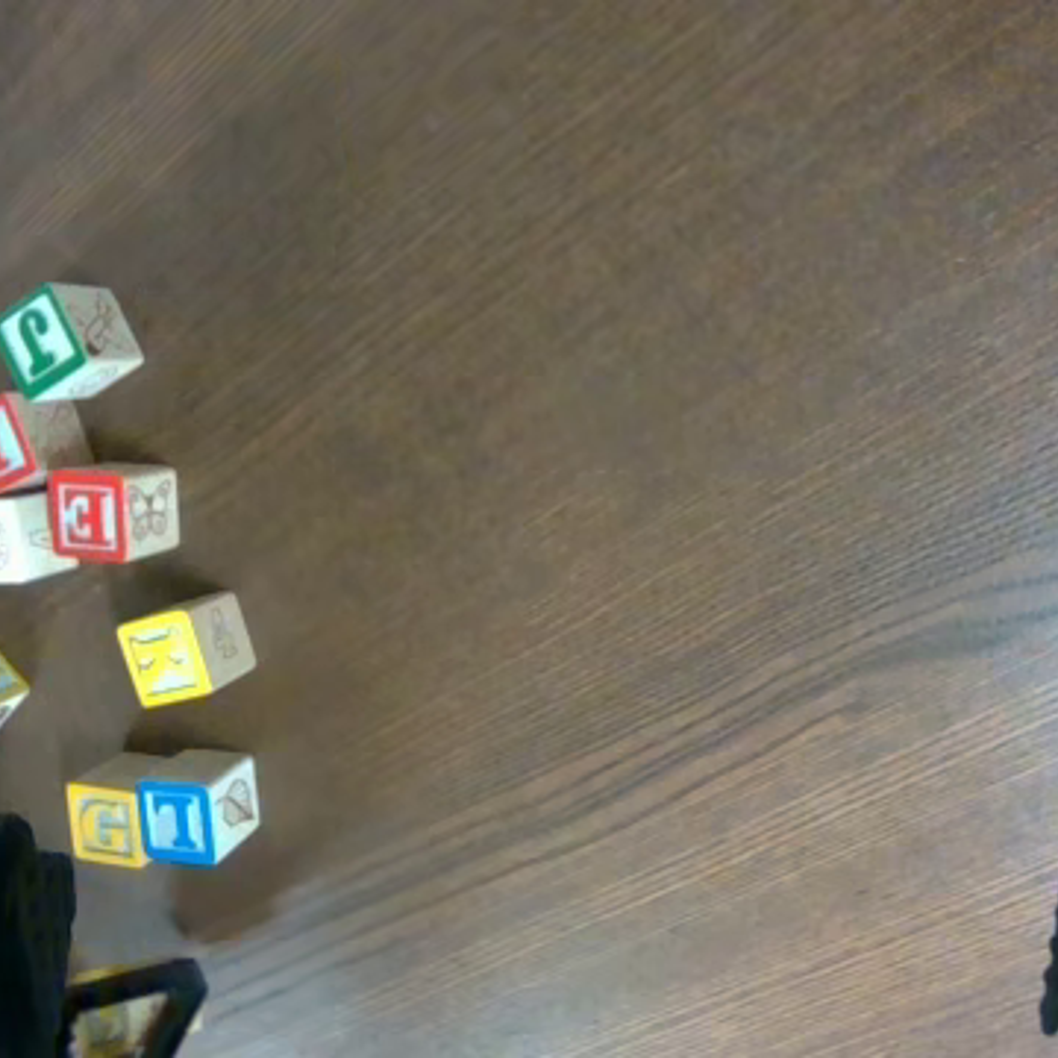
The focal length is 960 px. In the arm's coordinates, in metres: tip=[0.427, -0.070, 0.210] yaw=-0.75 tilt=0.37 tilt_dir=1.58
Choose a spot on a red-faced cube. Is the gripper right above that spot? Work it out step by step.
Red-faced cube: at (16, 439)
Spot straight below the gripper: (696, 533)
Offset right in the picture ≈ -0.230 m
Offset up in the picture ≈ 0.027 m
Picture right, in the arm's axes = (cos(yaw), sin(yaw)) = (cos(-0.75), sin(-0.75)) = (0.732, -0.682)
Picture up, in the arm's axes = (-sin(yaw), cos(yaw)) = (0.682, 0.732)
Move = offset right × picture right + offset up × picture up = -0.230 × (0.732, -0.682) + 0.027 × (0.682, 0.732) = (-0.150, 0.177) m
Target = tip + move = (0.427, -0.070) + (-0.150, 0.177) = (0.277, 0.107) m
Length of the move = √((-0.150)² + 0.177²) = 0.232 m
Lined up (within 0.02 m)? 0.232 ≥ 0.02, so no
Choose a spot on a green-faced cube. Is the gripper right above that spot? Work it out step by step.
Green-faced cube: at (63, 333)
Spot straight below the gripper: (696, 533)
Offset right in the picture ≈ -0.206 m
Offset up in the picture ≈ 0.062 m
Picture right, in the arm's axes = (cos(yaw), sin(yaw)) = (cos(-0.75), sin(-0.75)) = (0.732, -0.682)
Picture up, in the arm's axes = (-sin(yaw), cos(yaw)) = (0.682, 0.732)
Move = offset right × picture right + offset up × picture up = -0.206 × (0.732, -0.682) + 0.062 × (0.682, 0.732) = (-0.109, 0.186) m
Target = tip + move = (0.427, -0.070) + (-0.109, 0.186) = (0.318, 0.116) m
Length of the move = √((-0.109)² + 0.186²) = 0.216 m
Lined up (within 0.02 m)? 0.216 ≥ 0.02, so no
